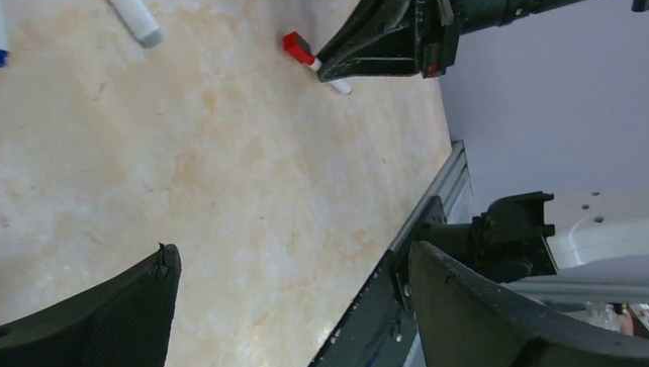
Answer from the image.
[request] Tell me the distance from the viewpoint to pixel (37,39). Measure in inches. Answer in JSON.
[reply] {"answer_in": 7.0}
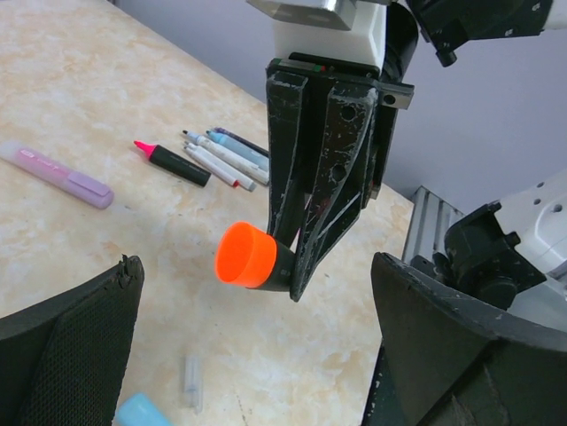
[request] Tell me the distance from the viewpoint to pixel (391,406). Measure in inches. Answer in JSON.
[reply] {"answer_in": 14.5}
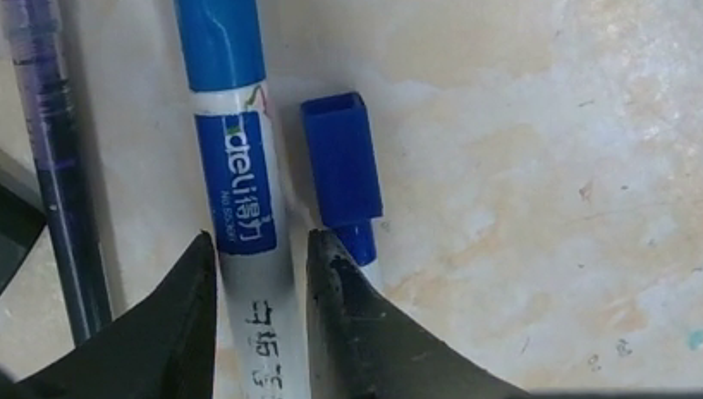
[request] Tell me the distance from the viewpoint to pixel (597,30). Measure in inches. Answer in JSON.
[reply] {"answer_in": 5.9}
